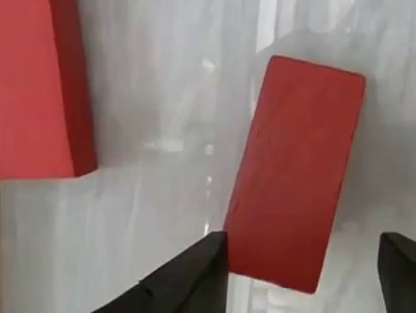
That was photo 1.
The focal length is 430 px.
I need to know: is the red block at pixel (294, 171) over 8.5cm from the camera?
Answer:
Yes.
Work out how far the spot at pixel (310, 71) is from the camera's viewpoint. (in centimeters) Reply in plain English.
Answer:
Somewhere near 11cm.
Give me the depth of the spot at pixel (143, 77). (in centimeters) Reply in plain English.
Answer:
I'd estimate 14cm.
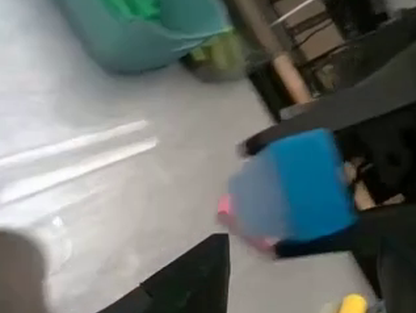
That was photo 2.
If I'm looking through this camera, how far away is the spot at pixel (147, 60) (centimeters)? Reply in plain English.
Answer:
44cm from the camera.
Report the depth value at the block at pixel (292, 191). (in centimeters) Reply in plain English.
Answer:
12cm or so.
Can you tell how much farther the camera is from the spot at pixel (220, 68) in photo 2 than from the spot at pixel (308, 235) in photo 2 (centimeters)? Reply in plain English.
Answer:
Estimated 46cm.
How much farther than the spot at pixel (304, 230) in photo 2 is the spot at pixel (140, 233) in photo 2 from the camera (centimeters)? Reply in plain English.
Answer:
by 26cm
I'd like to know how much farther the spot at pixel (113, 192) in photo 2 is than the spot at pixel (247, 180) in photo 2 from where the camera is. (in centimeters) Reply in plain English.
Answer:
25cm more distance.
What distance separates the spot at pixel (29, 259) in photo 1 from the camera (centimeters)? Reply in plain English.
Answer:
16cm, roughly.
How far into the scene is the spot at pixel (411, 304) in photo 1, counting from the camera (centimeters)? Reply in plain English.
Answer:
8cm or so.
